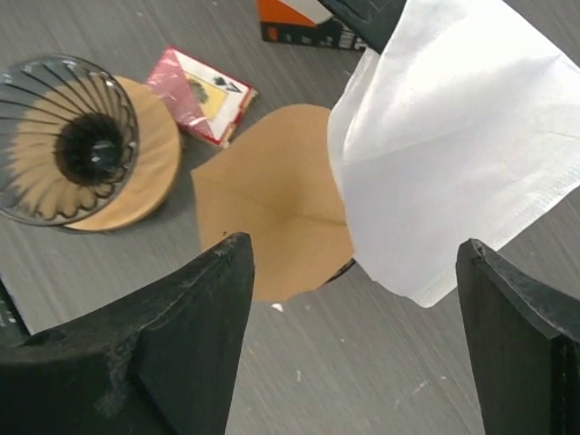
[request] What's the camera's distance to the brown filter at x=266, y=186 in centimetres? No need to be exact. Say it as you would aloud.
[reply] thirty-two centimetres
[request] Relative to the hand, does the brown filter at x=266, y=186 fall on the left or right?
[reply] left
